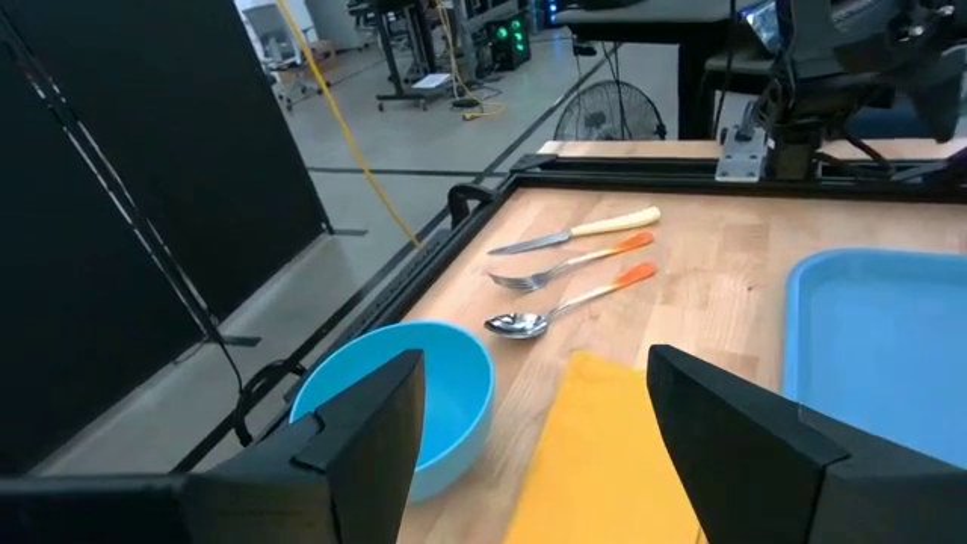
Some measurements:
> From the jaws, how far left or right is the napkin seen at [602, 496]? No need to be exact.
7 cm to the right.
> How far ahead of the fingertips is the blue tray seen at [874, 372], measured along the gripper's pointing direction? No need to be exact.
About 22 cm.
> How far is it, along the gripper's heading, from the fingertips to the blue bowl seen at [458, 364]? No need to be exact.
About 25 cm.
